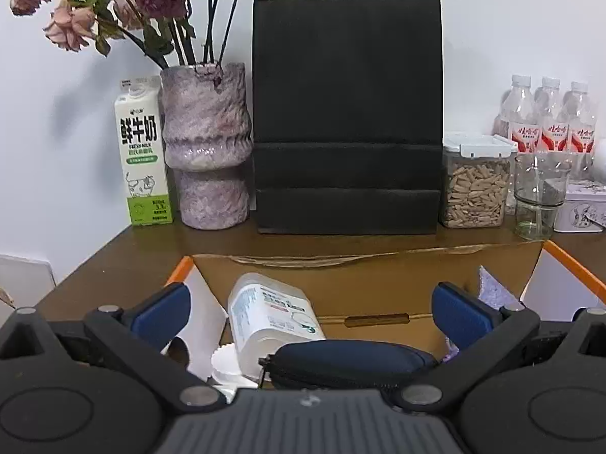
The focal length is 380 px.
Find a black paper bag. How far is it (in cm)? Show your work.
Position in the image: (348, 116)
Endpoints: (253, 114), (442, 114)
Size in the image = 442 - 253 = 189 px
True size ≈ 25.8 cm
Depth = focal length * true size / size in the image = 380 * 25.8 / 189 = 51.9 cm
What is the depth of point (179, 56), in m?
0.484
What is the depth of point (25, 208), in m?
0.737
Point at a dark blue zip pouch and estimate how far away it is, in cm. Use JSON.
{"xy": [351, 362], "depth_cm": 16.0}
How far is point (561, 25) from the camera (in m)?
0.525
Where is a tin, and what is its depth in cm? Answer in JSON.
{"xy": [584, 207], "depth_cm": 48.1}
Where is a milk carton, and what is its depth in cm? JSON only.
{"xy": [143, 157], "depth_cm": 56.0}
